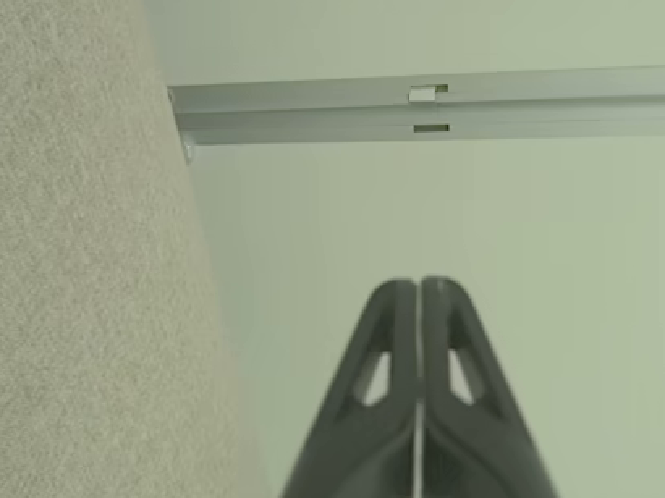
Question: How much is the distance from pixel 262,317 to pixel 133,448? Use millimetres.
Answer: roughly 584 mm

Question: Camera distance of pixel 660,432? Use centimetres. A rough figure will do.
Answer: It's about 95 cm away.

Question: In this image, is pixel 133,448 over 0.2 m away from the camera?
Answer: yes

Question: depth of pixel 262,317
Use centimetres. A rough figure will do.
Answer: Estimated at 92 cm.

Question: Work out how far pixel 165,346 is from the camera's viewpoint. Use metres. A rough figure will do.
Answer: It's roughly 0.38 m from the lens.

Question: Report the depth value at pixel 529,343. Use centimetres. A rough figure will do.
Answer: About 90 cm.

